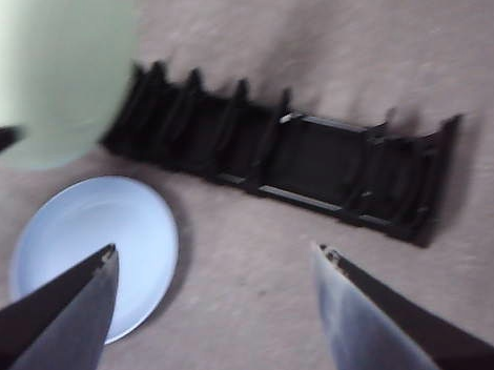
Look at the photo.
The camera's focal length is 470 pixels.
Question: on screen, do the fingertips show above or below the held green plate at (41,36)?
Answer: Below.

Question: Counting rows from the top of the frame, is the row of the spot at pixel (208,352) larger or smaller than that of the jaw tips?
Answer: Larger.

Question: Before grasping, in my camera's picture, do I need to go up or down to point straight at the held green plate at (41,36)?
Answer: Up.

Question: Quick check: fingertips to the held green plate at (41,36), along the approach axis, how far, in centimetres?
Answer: 25.2 centimeters.

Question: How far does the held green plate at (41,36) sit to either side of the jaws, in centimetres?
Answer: Left 13.3 centimeters.

